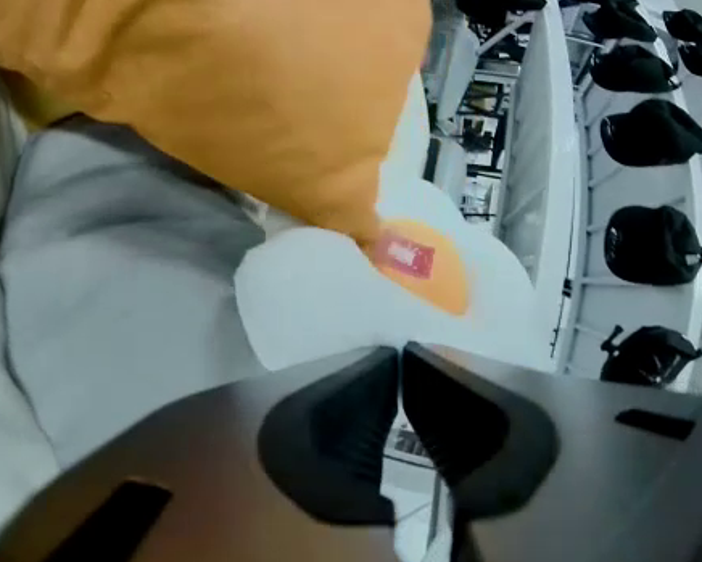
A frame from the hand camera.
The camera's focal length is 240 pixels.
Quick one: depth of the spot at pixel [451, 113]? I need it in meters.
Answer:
The spot at pixel [451, 113] sits about 0.823 metres away.
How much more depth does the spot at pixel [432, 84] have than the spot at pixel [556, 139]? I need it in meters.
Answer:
Something like 0.406 metres.
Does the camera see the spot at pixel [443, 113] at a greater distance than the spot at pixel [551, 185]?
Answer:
Yes
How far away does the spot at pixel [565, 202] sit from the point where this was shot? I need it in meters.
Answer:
Approximately 0.310 metres.
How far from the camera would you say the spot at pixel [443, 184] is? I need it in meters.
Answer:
0.600 metres.
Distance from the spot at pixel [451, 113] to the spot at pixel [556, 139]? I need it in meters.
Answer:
They're about 0.694 metres apart.
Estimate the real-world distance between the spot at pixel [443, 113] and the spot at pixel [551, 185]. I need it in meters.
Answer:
0.739 metres
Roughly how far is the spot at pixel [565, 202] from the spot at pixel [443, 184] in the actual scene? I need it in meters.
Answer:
roughly 0.344 metres
